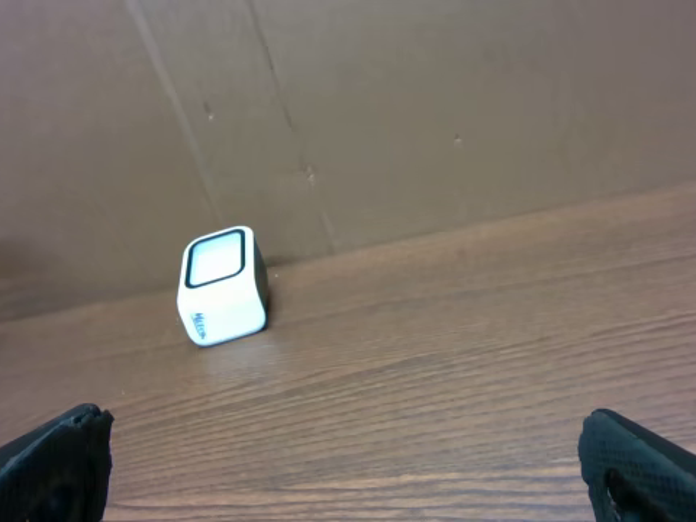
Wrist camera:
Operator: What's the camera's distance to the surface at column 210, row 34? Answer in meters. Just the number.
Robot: 0.557
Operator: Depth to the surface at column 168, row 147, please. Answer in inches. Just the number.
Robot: 24.8
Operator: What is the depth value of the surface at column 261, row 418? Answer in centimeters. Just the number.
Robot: 39.6
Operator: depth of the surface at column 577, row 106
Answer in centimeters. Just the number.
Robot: 53.6
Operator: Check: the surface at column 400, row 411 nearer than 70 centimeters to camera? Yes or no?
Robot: Yes
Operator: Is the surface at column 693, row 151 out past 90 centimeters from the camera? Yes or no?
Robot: No
